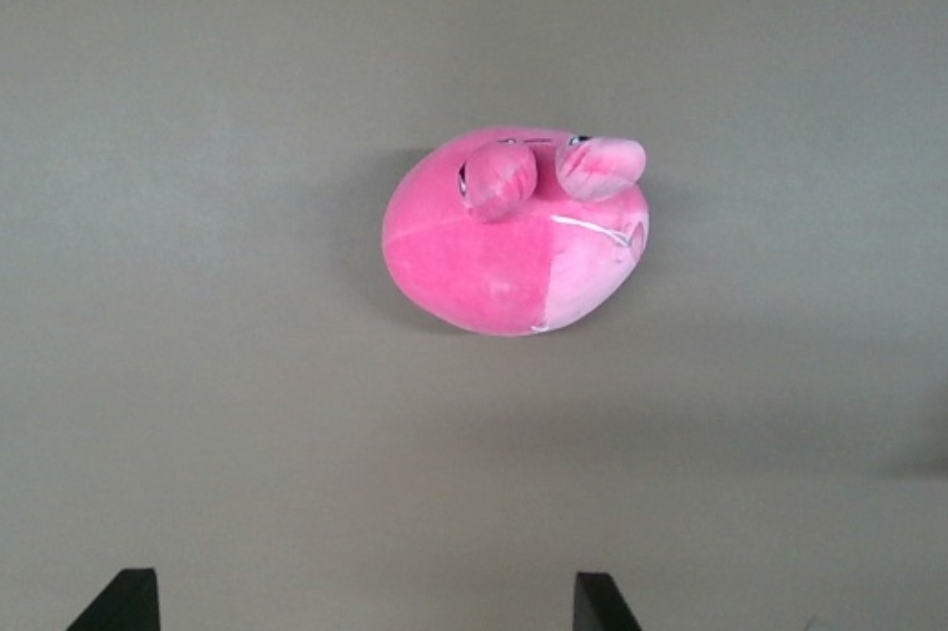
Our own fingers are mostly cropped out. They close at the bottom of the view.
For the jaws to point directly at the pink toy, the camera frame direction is up.
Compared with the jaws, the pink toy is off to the right.
